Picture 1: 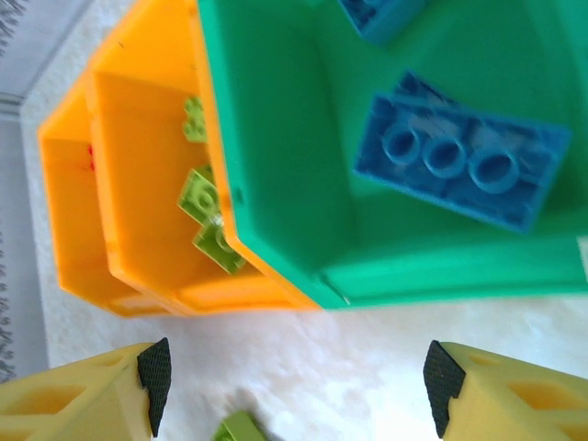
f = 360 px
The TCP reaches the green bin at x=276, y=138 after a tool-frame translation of 1 cm to the left, 4 cm up and 9 cm forward.
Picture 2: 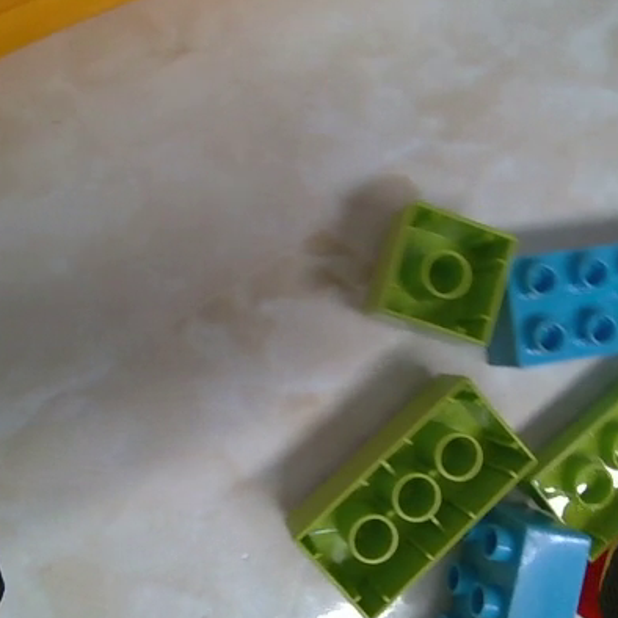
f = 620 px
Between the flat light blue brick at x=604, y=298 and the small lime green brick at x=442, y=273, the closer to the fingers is the small lime green brick.
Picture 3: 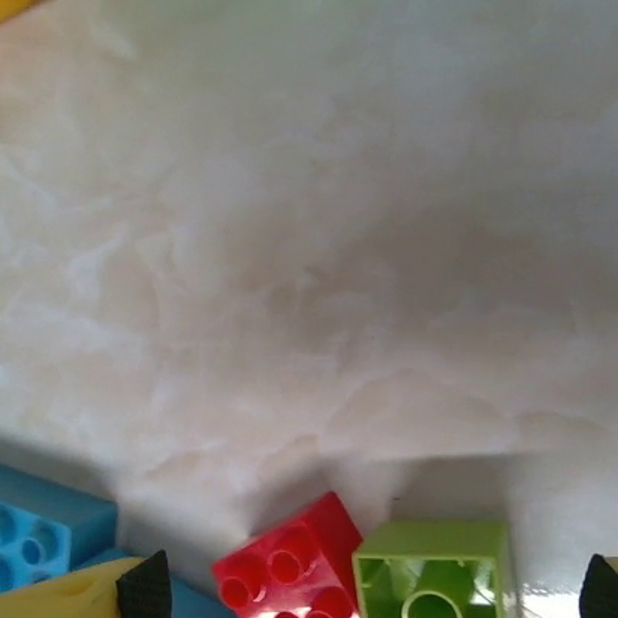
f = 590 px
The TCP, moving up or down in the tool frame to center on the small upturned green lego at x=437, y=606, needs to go 4 cm down.
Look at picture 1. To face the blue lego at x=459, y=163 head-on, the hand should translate 5 cm to the right and 4 cm up.
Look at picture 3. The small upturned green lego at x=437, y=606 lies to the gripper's right.
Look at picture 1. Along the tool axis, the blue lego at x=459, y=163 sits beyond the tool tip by 5 cm.
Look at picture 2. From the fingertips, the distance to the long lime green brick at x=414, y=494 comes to 9 cm.
